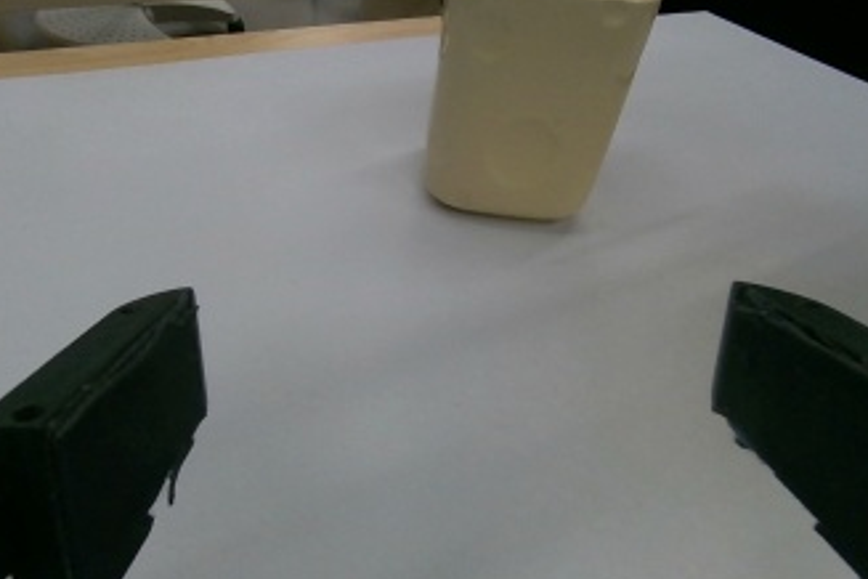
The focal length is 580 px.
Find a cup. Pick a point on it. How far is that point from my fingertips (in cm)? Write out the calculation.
Where the fingertips would meet: pixel (447, 314), depth ≈ 11.4 cm
Cup: pixel (548, 17), depth ≈ 21.9 cm
Ahead = object depth - fingertip depth = 21.9 - 11.4 = 10.5 cm
Right of the fingertips ≈ 4.7 cm
Down from the fingertips ≈ -10.6 cm
Distance = sqrt(ahead^2 + right^2 + down^2) = sqrt(10.5^2 + 4.7^2 + (-10.6)^2) = 15.6 cm
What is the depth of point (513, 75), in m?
0.236
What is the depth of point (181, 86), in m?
0.366
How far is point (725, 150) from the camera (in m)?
0.369
